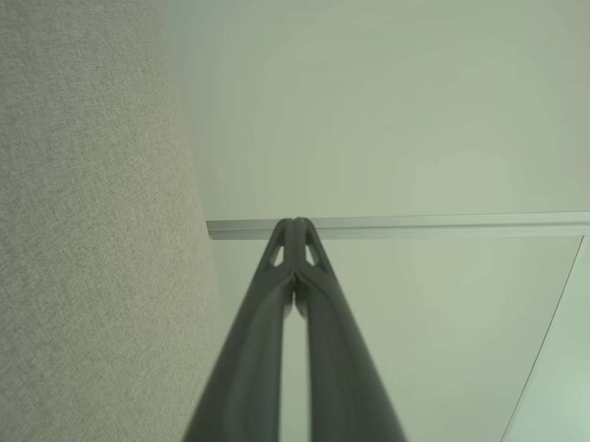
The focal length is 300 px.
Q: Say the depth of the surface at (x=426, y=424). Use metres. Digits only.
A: 1.11
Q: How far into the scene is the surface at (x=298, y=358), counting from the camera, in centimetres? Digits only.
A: 95
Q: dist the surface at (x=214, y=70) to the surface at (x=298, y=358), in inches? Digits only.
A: 33
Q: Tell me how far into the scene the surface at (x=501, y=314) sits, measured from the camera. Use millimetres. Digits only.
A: 887
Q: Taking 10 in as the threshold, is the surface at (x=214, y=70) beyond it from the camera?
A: Yep
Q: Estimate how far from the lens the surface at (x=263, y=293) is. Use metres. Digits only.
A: 0.08
